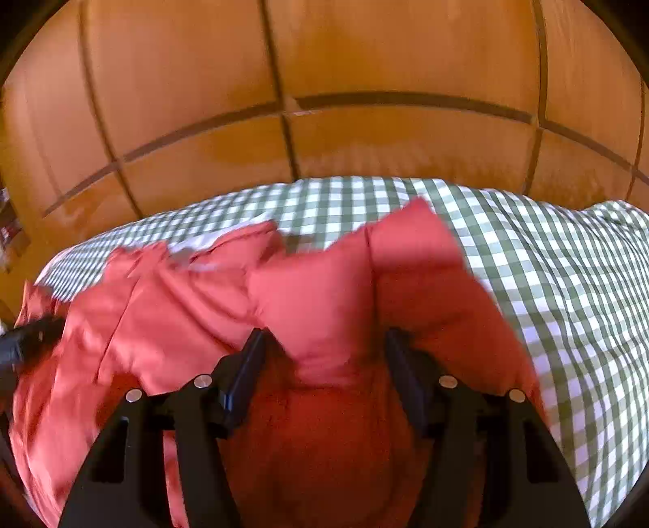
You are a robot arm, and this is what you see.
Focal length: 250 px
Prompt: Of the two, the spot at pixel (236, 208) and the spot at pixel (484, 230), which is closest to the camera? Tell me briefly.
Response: The spot at pixel (484, 230) is closest.

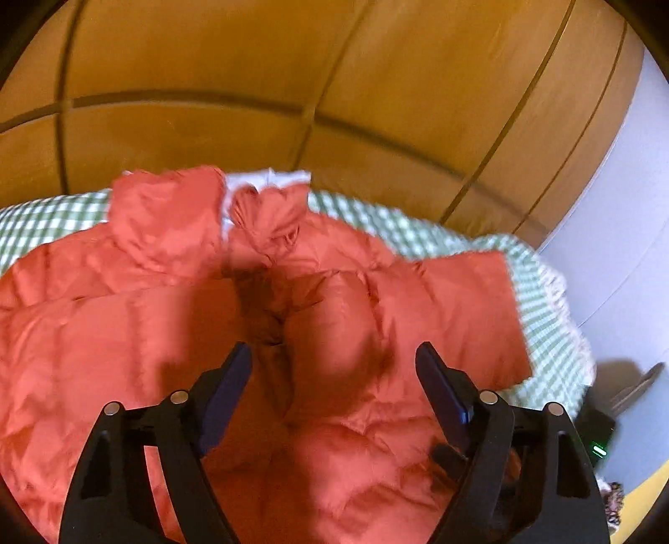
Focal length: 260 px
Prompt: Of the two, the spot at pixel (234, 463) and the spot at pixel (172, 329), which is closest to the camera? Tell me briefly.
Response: The spot at pixel (234, 463) is closest.

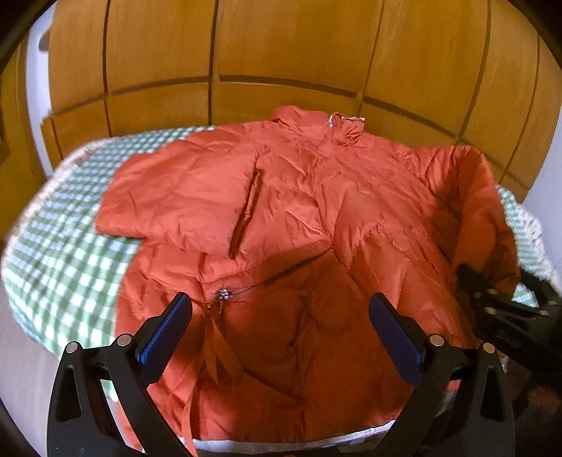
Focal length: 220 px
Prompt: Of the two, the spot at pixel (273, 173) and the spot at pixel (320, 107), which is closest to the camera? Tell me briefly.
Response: The spot at pixel (273, 173) is closest.

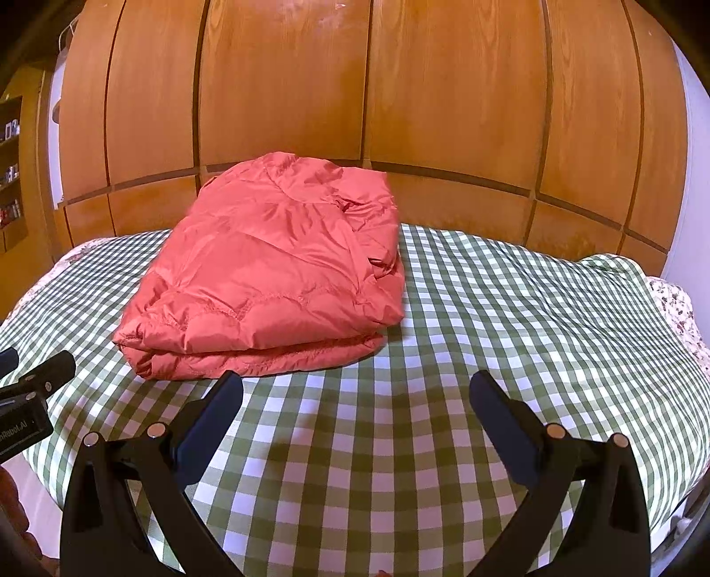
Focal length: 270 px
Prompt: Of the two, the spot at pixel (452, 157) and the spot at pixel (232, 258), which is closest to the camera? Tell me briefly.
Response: The spot at pixel (232, 258) is closest.

